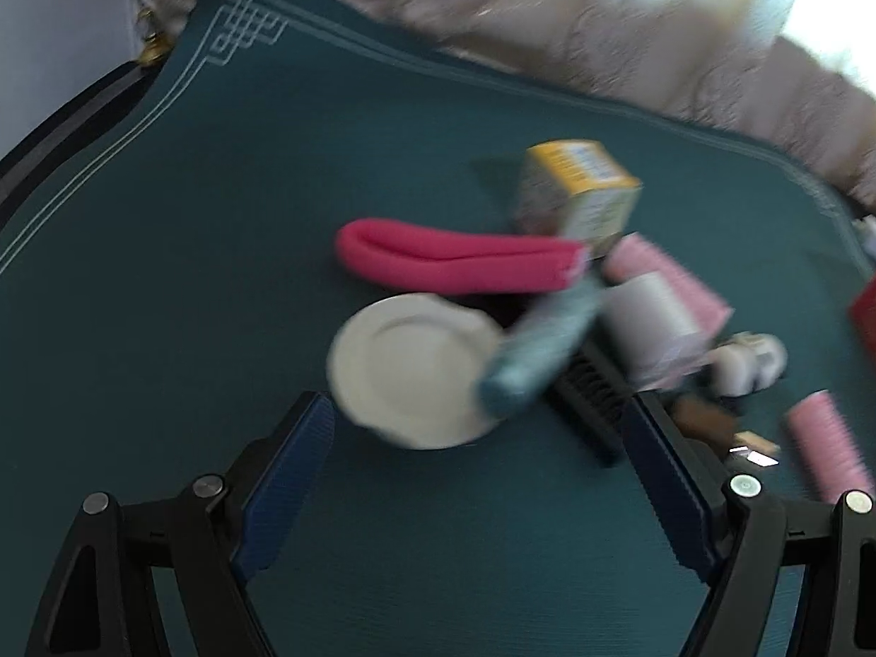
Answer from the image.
| deeper of the green mat located at (187, 234) and the teal roller located at (541, 347) | the green mat |
| the pink foam roller located at (456, 262) grip opening | 1.2 inches |
| the yellow box located at (576, 192) or the black comb located at (594, 397) farther away | the yellow box |
| greater camera distance (the pink foam roller located at (456, 262), the white plate located at (410, 368)) | the pink foam roller |
